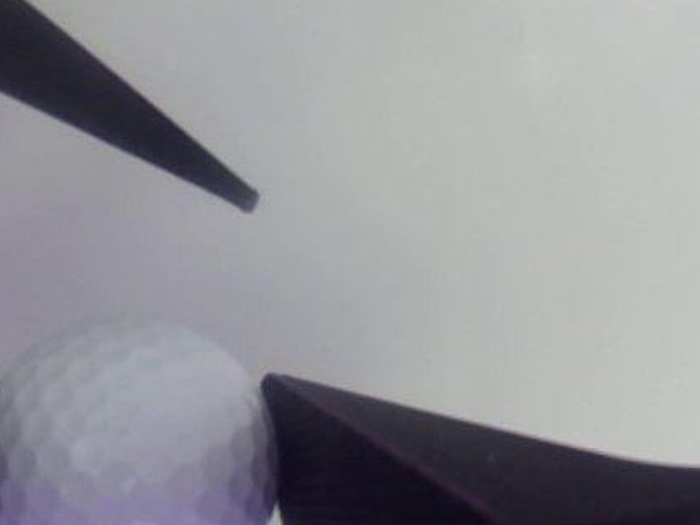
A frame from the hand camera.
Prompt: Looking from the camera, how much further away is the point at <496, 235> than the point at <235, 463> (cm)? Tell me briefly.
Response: About 15.7 centimeters further away.

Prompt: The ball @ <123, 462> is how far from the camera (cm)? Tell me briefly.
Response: 10.1 centimeters or so.

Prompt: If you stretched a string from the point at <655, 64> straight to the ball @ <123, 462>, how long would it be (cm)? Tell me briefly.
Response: About 25.2 centimeters.

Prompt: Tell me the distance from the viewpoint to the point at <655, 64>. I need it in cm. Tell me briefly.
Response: Maybe 27.5 centimeters.

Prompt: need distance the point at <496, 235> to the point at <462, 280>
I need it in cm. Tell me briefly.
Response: Roughly 2.0 centimeters.

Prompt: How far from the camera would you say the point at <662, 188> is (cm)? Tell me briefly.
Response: Roughly 25.9 centimeters.

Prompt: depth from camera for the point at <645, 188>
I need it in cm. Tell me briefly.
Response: 26.1 centimeters or so.

